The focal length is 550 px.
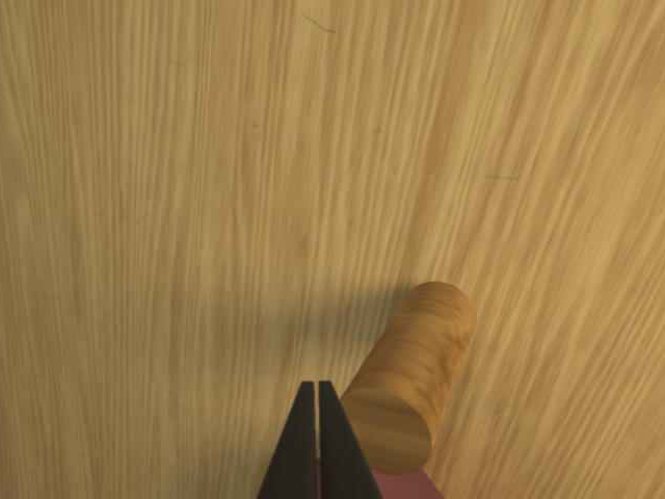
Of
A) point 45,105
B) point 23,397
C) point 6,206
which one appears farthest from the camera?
point 23,397

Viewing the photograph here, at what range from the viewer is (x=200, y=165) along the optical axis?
21.6cm

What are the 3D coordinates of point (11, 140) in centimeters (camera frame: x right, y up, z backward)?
(-15.2, 5.1, -25.3)

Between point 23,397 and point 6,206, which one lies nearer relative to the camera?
point 6,206

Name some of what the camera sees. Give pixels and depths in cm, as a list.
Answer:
- cylinder (410, 378): 14.2 cm

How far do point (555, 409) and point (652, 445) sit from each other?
3.0 cm

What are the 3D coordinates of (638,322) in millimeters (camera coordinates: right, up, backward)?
(94, -22, -172)

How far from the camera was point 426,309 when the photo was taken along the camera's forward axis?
17.5 centimetres

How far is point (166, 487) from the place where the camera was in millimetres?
304

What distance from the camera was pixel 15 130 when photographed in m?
0.250

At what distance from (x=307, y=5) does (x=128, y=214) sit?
0.401 feet

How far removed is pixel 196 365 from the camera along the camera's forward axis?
258 millimetres

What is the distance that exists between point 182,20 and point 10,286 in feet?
0.619

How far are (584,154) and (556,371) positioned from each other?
0.243 ft

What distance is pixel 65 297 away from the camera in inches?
10.99

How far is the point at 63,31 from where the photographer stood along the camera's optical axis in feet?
0.716

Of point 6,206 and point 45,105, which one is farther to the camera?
point 6,206

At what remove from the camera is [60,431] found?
0.328m
